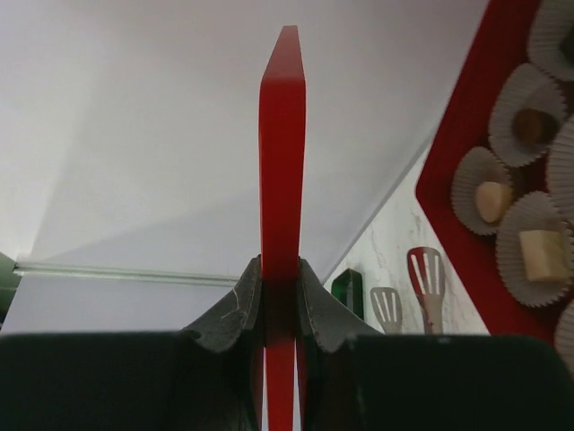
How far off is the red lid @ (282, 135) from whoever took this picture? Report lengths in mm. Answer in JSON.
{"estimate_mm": 86}
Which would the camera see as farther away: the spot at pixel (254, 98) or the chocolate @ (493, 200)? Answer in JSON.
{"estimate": "spot at pixel (254, 98)"}
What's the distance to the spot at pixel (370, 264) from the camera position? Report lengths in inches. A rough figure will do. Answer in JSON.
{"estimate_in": 25}
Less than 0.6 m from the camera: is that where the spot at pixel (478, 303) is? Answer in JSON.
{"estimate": true}
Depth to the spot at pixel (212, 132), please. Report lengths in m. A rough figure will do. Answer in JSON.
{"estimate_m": 0.50}
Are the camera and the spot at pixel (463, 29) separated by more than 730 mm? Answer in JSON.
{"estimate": false}
